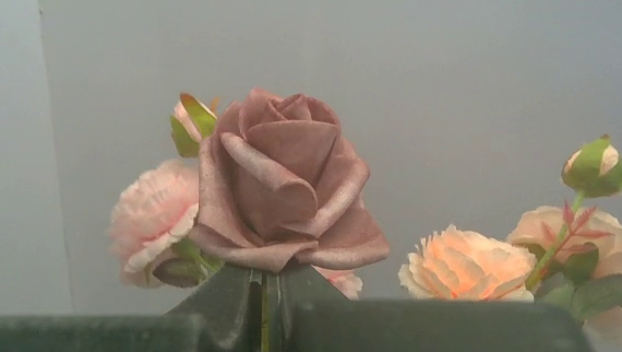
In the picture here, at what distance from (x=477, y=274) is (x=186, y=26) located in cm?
39.7

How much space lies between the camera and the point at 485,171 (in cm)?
41.0

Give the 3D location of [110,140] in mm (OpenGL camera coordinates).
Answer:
(-257, 45, -586)

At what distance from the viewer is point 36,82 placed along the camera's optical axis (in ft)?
1.933

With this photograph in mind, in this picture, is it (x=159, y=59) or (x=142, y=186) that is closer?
(x=142, y=186)

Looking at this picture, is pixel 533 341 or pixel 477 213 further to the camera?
pixel 477 213

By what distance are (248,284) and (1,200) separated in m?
0.618

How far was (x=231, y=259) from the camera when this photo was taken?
0.105m

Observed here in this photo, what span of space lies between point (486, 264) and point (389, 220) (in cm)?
21.2

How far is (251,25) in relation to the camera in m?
0.466

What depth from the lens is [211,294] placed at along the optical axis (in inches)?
3.42

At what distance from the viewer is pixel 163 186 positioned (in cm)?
24.1

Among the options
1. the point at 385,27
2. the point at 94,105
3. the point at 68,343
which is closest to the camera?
the point at 68,343

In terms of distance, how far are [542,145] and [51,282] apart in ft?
2.161

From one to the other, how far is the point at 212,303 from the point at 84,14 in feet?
1.902

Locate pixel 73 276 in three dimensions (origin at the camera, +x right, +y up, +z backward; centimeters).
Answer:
(-36.2, -15.2, -69.3)

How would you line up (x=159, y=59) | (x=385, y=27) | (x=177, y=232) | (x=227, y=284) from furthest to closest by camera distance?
(x=159, y=59) > (x=385, y=27) > (x=177, y=232) > (x=227, y=284)

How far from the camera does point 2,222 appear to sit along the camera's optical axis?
58.2cm

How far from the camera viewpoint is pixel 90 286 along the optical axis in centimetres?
68.3

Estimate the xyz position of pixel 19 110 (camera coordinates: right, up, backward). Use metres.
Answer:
(-0.375, 0.084, -0.575)

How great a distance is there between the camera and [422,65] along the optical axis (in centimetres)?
41.0

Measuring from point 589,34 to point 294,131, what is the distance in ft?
1.110

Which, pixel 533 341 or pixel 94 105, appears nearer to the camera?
pixel 533 341
